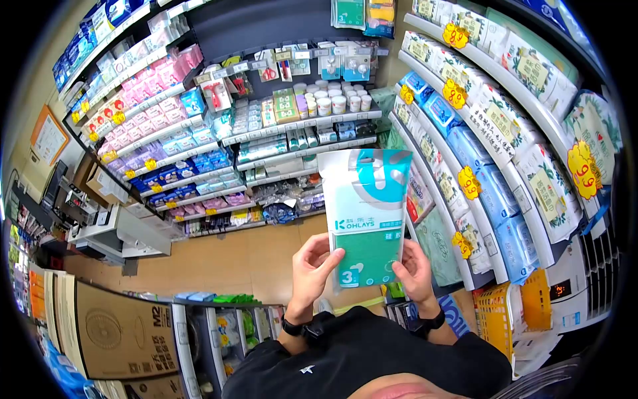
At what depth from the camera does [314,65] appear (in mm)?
934

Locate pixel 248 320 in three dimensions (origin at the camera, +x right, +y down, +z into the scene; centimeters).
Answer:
(-34.7, 63.1, 89.4)

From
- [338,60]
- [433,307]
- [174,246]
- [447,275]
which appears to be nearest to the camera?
[433,307]

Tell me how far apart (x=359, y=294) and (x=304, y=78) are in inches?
62.01

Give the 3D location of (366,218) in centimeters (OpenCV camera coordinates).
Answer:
(8.2, 3.2, 32.3)

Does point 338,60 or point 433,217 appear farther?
point 338,60

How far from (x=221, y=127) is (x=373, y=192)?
0.968 meters

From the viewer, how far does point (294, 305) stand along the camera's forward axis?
0.346 metres

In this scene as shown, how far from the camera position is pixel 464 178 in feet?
1.697

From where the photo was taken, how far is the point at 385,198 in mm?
311

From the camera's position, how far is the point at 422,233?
0.884 meters

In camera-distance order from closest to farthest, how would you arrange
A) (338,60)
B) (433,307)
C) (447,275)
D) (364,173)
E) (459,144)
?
1. (364,173)
2. (433,307)
3. (459,144)
4. (447,275)
5. (338,60)

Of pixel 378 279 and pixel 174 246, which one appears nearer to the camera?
pixel 378 279

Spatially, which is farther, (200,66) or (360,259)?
(200,66)

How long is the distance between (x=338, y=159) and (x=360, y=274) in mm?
212

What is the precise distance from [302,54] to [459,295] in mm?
1230

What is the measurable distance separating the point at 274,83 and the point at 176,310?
114.3cm

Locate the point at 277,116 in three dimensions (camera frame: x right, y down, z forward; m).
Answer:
(-0.196, -0.427, 0.993)

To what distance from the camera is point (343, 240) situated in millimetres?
338

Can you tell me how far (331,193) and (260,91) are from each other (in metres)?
1.016

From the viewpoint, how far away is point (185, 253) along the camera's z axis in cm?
175.4

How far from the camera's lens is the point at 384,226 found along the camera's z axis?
1.068 feet

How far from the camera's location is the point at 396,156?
0.970 feet
